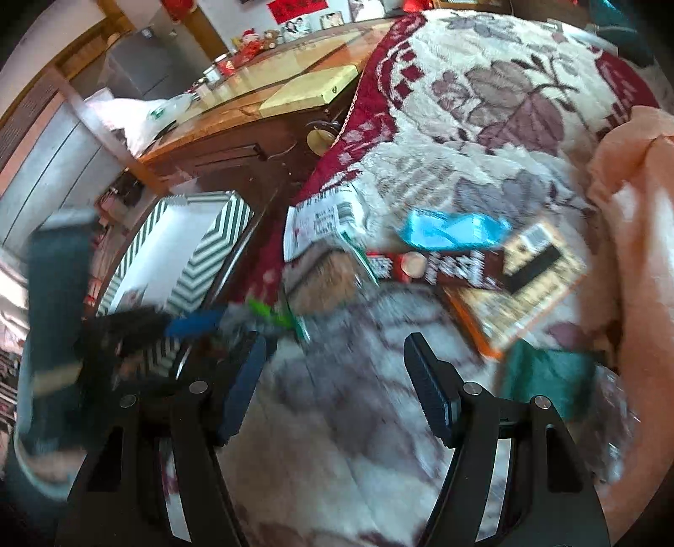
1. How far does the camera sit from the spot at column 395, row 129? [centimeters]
The depth is 28.4 centimeters.
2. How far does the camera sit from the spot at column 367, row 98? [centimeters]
The depth is 30.9 centimeters.
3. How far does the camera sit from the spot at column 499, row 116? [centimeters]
The depth is 21.6 centimeters.
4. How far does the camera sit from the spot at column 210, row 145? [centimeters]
The depth is 65.5 centimeters.
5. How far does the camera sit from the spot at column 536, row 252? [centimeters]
The depth is 13.4 centimeters.
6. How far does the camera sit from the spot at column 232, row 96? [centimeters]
The depth is 62.4 centimeters.
